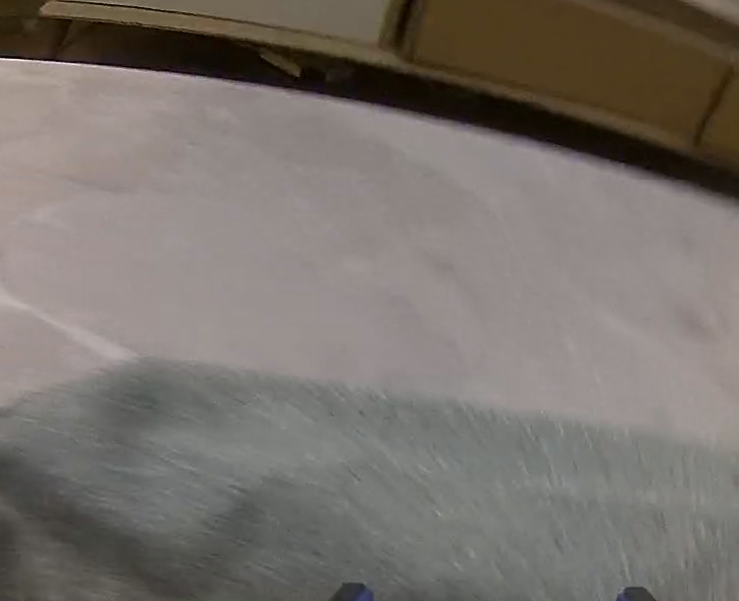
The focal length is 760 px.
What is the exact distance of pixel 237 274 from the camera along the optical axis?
1.037 feet

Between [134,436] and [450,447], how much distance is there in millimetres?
110

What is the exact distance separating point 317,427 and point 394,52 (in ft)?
4.207

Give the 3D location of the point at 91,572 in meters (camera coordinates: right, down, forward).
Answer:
(-0.083, 0.075, 0.203)

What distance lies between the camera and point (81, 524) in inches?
8.27

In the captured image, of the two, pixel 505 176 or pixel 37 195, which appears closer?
pixel 37 195

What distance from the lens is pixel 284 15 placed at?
1412mm

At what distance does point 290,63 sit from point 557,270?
1.293 meters

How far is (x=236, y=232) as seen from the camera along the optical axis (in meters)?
0.338

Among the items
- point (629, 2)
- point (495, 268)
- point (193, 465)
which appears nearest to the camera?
point (193, 465)

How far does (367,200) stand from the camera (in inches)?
15.06

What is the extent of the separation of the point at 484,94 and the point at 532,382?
132.4 centimetres

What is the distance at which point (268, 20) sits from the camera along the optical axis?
4.654 ft

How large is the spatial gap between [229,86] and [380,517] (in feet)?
0.989

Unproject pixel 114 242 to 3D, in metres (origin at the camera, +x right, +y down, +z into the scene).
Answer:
(-0.109, -0.028, 0.315)

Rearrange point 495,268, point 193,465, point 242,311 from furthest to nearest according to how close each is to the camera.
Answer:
1. point 495,268
2. point 242,311
3. point 193,465

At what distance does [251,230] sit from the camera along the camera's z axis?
0.340 metres

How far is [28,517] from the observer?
0.683 ft

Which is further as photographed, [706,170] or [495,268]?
[706,170]

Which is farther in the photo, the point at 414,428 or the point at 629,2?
the point at 629,2

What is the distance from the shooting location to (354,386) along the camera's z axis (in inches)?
11.02

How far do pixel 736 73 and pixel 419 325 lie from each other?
1.326 m

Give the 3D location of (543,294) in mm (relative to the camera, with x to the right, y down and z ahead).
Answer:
(83, -3, 361)
